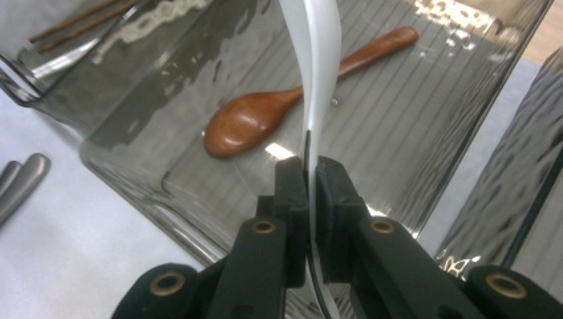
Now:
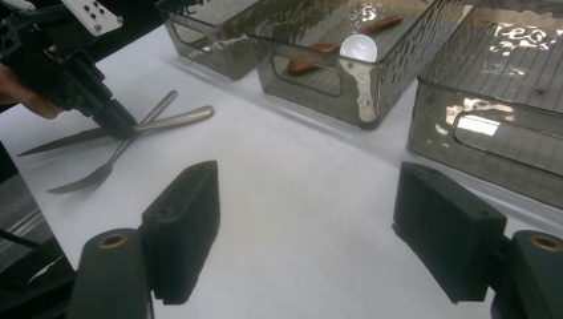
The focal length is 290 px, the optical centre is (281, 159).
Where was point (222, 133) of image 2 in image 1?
[94, 282]
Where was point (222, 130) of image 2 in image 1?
[94, 275]
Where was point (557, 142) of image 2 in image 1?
out of view
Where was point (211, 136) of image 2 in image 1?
[77, 286]
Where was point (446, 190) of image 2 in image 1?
on the gripper
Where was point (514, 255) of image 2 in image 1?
on the gripper
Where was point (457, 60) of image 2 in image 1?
[487, 209]
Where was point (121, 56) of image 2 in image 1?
out of view
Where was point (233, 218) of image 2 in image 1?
out of view
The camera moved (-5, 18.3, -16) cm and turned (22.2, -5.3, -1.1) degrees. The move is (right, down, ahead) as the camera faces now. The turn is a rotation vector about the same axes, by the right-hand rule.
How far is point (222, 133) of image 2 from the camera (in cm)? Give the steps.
Same point in image 1: (94, 282)
Lens distortion: small
With the camera's turn undone = (94, 282) rotated by (-22.2, 5.3, 1.1) degrees = (80, 431)
Parallax in y = 431 - 133 = 298 px
Pixels from centre = 431 - 159 = 272 px
Depth = (focal length * move down - pixels from centre * move ahead) / parallax = (290 * 18.3 - 272 * (-16)) / 298 = (5307 - (-4352)) / 298 = 9659 / 298 = 32.4 cm
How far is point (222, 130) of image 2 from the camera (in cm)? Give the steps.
Same point in image 1: (94, 275)
Lens distortion: small
With the camera's turn undone = (94, 275) rotated by (-22.2, 5.3, 1.1) degrees = (82, 420)
Parallax in y = 420 - 130 = 290 px
Pixels from centre = 420 - 159 = 261 px
Depth = (focal length * move down - pixels from centre * move ahead) / parallax = (290 * 18.3 - 261 * (-16)) / 290 = (5307 - (-4176)) / 290 = 9483 / 290 = 32.7 cm
